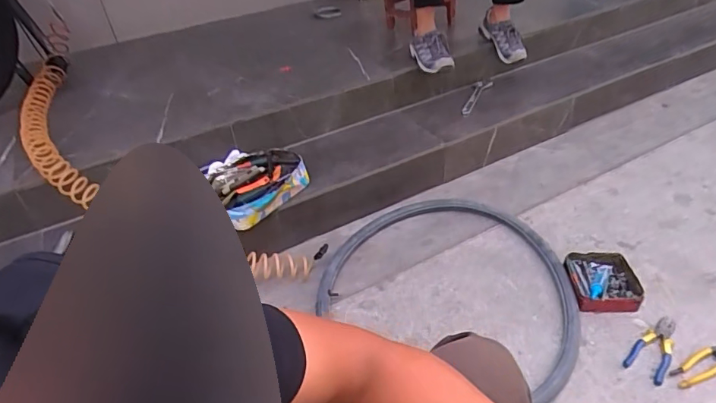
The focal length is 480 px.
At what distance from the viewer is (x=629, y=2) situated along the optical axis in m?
1.909

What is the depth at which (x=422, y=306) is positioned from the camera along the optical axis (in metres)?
1.232

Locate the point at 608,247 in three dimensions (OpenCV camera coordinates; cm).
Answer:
(68.7, 12.7, 131.0)

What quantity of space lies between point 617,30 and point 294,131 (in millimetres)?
1388

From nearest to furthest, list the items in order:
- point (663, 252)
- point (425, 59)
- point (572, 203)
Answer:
point (663, 252) < point (572, 203) < point (425, 59)

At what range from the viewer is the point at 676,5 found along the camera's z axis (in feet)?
6.451

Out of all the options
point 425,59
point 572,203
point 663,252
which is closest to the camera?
point 663,252

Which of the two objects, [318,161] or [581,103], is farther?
[581,103]

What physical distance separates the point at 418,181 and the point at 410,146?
0.390ft

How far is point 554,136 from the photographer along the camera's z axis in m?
1.761

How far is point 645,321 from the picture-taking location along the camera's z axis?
1.124 meters

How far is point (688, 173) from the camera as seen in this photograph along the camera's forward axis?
1.502 m

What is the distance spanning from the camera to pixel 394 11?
1936 millimetres

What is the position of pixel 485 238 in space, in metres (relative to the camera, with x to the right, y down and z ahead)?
(0.371, 0.108, 1.389)

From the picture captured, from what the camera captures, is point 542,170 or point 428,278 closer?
point 428,278

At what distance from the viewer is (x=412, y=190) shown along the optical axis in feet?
5.121

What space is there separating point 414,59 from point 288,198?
0.766 meters

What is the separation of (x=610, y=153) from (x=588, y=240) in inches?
18.66

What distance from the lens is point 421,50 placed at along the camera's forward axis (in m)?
1.621

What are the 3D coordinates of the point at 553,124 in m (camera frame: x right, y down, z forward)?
(0.703, -0.278, 1.717)

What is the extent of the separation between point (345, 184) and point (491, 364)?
3.231 ft

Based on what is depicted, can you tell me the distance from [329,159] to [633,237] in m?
0.915

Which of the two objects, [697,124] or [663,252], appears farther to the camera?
[697,124]
